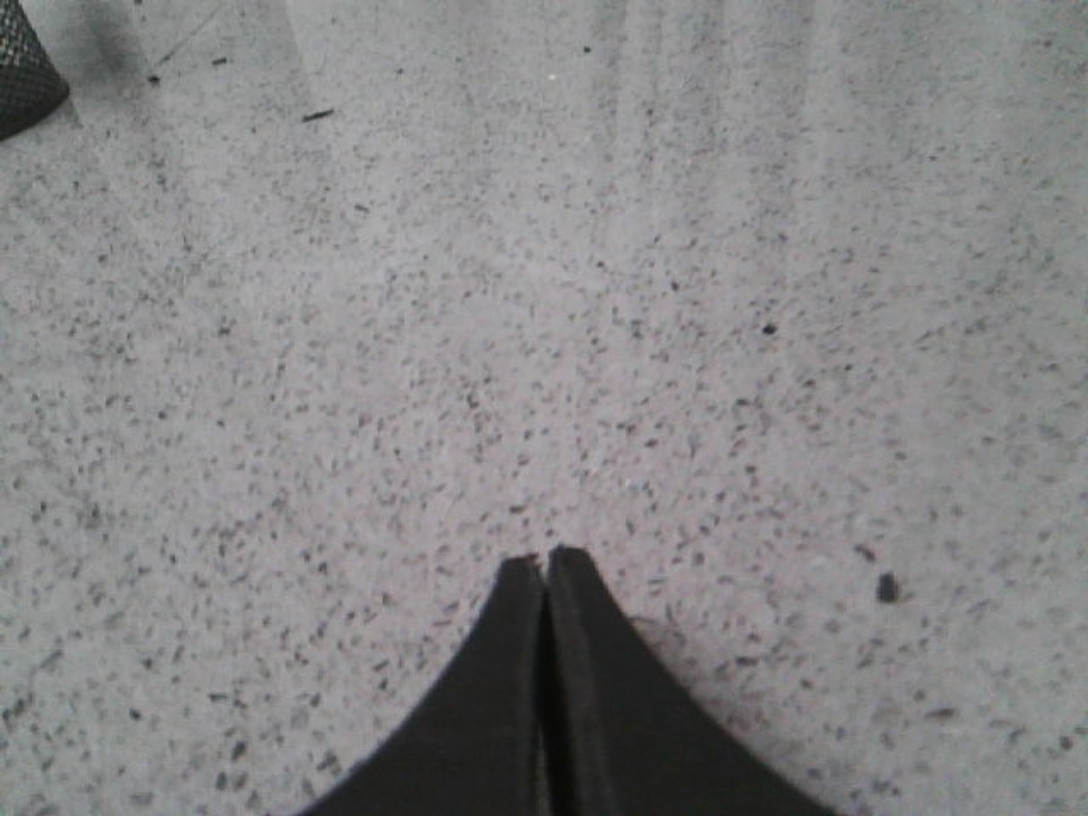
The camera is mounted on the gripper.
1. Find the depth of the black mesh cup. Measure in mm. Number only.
318
